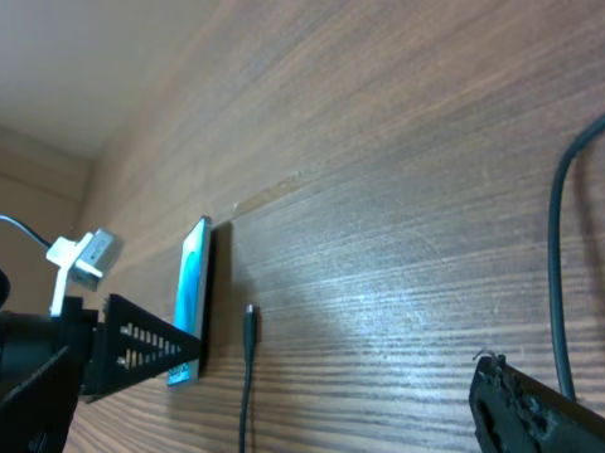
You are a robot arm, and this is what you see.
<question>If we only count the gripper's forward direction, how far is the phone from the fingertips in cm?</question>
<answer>Looks like 23.4 cm.</answer>
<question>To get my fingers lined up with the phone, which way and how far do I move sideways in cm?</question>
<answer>About 7.6 cm to the left.</answer>
